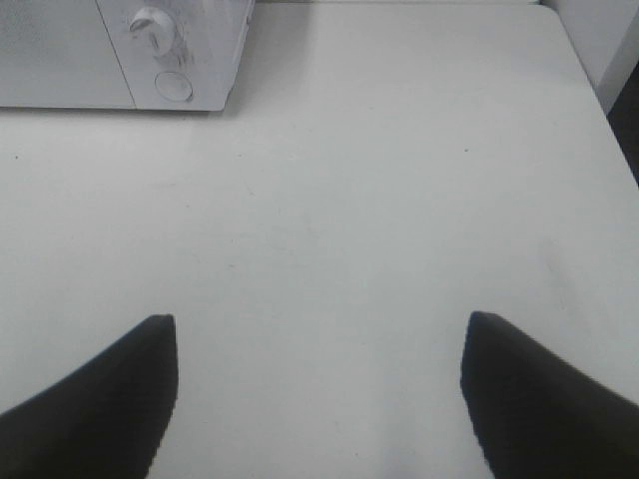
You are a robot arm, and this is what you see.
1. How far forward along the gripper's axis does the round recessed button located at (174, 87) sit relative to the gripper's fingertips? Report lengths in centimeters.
Something like 41.3 cm.
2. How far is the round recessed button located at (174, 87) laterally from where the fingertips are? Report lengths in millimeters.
Something like 135 mm left.
